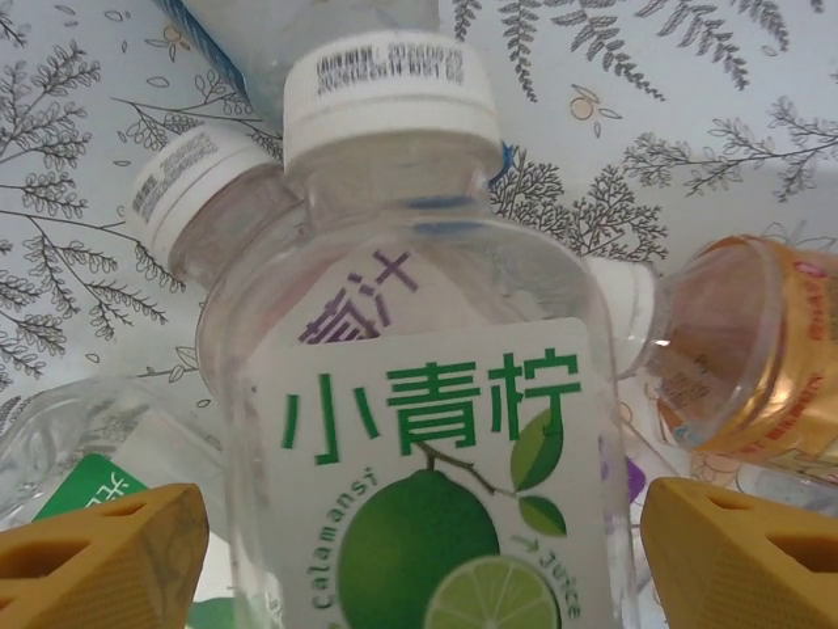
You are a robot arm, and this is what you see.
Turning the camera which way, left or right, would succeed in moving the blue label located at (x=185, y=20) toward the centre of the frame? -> left
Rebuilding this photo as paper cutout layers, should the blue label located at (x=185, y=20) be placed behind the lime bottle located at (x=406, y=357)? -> yes
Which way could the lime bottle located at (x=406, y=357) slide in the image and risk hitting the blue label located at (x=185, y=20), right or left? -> left
